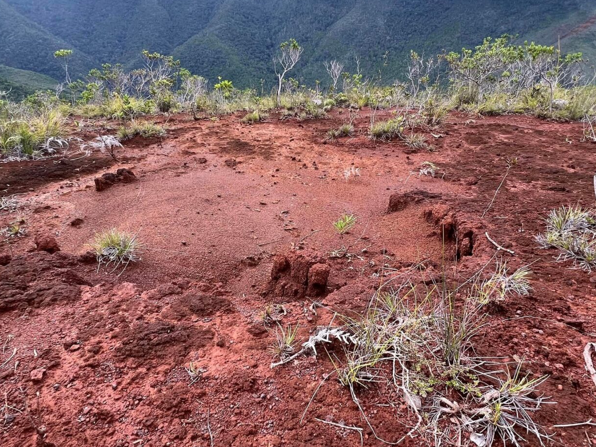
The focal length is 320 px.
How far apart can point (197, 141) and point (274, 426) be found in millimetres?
5751

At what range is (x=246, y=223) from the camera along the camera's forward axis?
11.1ft

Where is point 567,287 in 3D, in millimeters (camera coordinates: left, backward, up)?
(-1546, -1923, -368)

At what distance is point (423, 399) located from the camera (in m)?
1.31

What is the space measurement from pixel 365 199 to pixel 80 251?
9.78ft

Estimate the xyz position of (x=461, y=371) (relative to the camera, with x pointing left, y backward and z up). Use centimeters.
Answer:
(-66, -135, -60)

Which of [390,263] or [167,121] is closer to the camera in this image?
[390,263]

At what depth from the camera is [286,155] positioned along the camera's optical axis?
5.40 m

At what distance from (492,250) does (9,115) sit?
845cm

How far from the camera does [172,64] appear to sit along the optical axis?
1305 cm

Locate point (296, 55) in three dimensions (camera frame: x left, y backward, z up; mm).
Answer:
(83, -11325, 5959)

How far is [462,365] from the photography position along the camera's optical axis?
4.61 ft

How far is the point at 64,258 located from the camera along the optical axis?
238cm

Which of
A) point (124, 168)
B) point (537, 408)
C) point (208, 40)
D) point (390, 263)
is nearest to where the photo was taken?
point (537, 408)

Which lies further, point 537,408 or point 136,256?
point 136,256

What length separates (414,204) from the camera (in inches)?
133

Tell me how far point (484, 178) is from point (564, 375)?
313cm

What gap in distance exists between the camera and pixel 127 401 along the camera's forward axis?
1.33 meters

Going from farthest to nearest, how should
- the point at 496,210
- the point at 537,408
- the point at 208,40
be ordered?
the point at 208,40 → the point at 496,210 → the point at 537,408

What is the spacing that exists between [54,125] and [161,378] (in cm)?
615

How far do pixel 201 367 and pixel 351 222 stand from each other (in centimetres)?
202

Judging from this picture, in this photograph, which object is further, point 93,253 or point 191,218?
point 191,218

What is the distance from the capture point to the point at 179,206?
3.65 metres
